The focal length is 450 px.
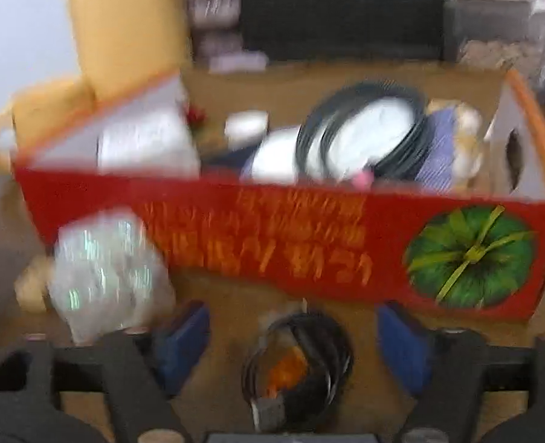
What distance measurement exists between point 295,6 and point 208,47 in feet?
0.455

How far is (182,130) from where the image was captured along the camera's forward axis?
275 millimetres

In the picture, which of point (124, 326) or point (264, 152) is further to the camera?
point (264, 152)

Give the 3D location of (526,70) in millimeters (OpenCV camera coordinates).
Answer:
(280, -165, 422)

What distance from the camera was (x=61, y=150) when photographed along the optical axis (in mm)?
308

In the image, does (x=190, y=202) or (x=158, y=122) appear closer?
(x=190, y=202)

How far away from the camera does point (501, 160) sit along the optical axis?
0.966 feet

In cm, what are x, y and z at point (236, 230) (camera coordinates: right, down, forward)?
(-1.8, 0.4, 22.1)

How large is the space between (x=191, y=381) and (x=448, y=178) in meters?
0.165

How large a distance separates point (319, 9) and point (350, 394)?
45.9 centimetres

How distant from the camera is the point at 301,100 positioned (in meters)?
0.410

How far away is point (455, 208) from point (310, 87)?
25.9 cm

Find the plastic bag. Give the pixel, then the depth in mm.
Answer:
[110,267], 203 mm

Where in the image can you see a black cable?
(296, 364)

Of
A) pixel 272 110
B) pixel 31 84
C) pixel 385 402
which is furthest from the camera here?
pixel 31 84

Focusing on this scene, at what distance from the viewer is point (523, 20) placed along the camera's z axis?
0.388 metres

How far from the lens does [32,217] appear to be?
0.953 feet

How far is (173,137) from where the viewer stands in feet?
0.865

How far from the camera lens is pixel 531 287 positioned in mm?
179

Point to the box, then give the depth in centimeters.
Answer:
(296, 242), 21.2 centimeters
